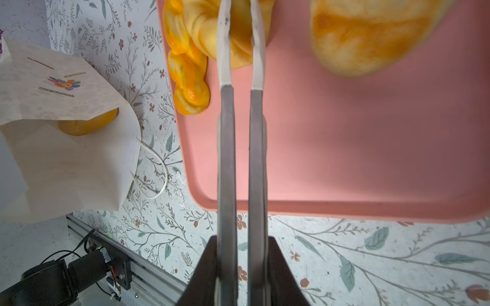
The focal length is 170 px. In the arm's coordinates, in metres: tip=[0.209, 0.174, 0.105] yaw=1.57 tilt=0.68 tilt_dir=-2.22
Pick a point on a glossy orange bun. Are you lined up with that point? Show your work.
Glossy orange bun: at (371, 34)
Where the gripper would land if it went straight down: (291, 196)
Error right in the picture ≈ 0.056 m
Error up in the picture ≈ 0.111 m
Picture right, in the arm's axes = (cos(yaw), sin(yaw)) = (cos(1.57), sin(1.57)) = (0.001, 1.000)
Picture up, in the arm's axes = (-sin(yaw), cos(yaw)) = (-1.000, 0.001)
Move = error right * picture right + error up * picture up = 0.056 * (0.001, 1.000) + 0.111 * (-1.000, 0.001) = (-0.111, 0.056) m
New position = tip + move = (0.209, 0.174) + (-0.111, 0.056) = (0.098, 0.230) m
Length of the move = sqrt((-0.111)^2 + 0.056^2) = 0.124 m
Lined up (within 0.02 m)? 0.124 >= 0.02, so no
